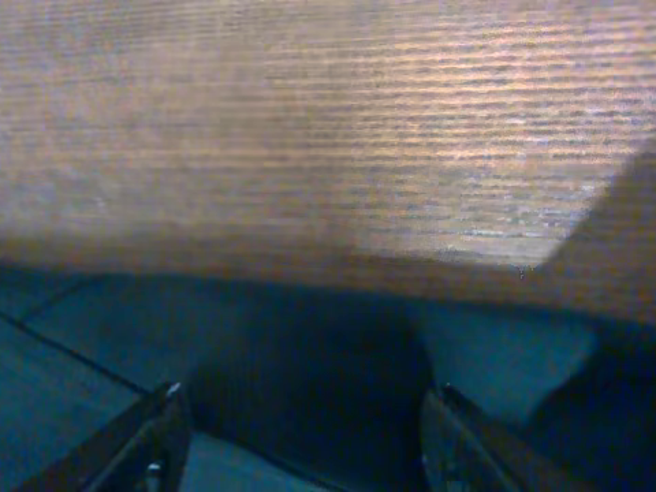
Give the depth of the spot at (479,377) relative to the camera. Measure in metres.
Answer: 0.109 m.
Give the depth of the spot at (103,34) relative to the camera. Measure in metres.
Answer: 0.121 m.
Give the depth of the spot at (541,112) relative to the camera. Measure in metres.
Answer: 0.114 m.
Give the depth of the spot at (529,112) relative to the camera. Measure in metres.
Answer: 0.114 m.
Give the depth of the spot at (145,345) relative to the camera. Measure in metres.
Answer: 0.117 m.
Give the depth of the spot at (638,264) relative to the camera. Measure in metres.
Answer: 0.113 m.
